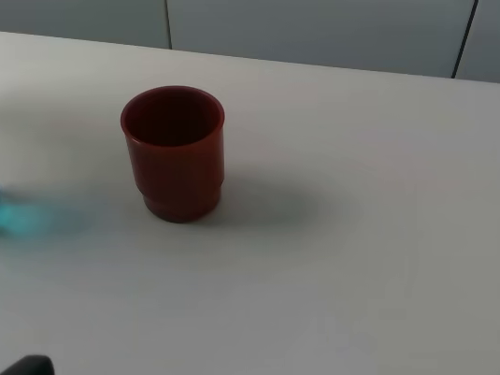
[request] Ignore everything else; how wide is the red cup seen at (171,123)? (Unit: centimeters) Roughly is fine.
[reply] Roughly 7 centimeters.
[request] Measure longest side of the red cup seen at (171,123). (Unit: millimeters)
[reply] Roughly 104 millimeters at its longest.
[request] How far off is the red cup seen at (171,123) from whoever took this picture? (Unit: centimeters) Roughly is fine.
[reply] The camera is 45 centimeters from the red cup seen at (171,123).
